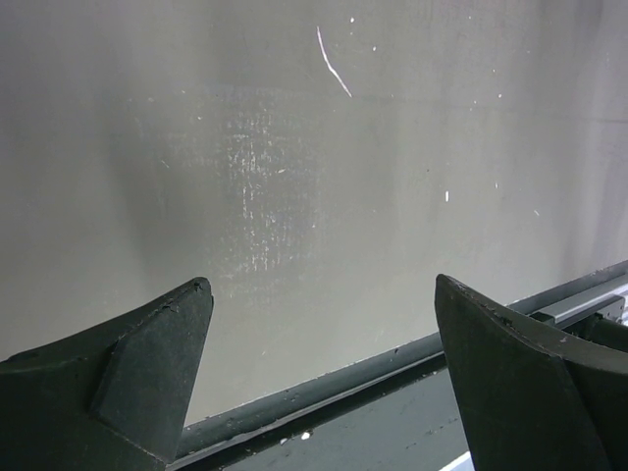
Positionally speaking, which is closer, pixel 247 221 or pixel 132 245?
pixel 132 245

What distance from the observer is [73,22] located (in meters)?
0.15

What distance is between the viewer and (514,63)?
0.30m

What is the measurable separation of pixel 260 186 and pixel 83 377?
0.15m

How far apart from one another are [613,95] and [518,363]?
17.31 inches

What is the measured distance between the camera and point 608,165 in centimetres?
42.6

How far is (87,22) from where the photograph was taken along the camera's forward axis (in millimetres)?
150

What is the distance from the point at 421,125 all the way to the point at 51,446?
25.1 cm

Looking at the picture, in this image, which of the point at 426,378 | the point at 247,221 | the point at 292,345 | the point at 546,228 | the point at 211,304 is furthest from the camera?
the point at 546,228

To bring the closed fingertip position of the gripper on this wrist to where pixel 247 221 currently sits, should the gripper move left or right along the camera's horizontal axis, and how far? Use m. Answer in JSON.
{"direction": "left", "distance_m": 0.040}

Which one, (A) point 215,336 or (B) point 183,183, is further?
(A) point 215,336

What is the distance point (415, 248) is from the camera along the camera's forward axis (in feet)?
0.94

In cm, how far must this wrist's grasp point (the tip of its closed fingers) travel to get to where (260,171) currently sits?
8.4

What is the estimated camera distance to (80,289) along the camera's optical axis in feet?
0.56

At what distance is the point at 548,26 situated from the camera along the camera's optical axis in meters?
0.31

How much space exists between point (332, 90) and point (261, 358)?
164mm

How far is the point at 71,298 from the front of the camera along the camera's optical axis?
17.0cm

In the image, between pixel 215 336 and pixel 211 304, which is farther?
pixel 215 336

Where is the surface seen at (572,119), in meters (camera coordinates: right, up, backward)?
(0.242, 0.111, -0.361)

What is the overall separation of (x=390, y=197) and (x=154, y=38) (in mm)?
164

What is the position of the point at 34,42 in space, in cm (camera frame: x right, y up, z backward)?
(-10.7, 7.3, -14.3)

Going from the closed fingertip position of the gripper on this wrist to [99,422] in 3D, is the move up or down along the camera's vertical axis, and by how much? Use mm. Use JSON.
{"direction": "down", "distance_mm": 18}

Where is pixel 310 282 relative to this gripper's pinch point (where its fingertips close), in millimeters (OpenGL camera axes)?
(-6, -10, -92)

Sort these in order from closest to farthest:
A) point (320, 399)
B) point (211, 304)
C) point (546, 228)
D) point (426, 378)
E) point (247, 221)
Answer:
point (211, 304) < point (247, 221) < point (320, 399) < point (426, 378) < point (546, 228)

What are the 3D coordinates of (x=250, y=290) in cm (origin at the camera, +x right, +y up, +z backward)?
(-3.9, -3.1, -21.9)

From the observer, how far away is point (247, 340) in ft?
0.74

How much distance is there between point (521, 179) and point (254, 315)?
10.46 inches
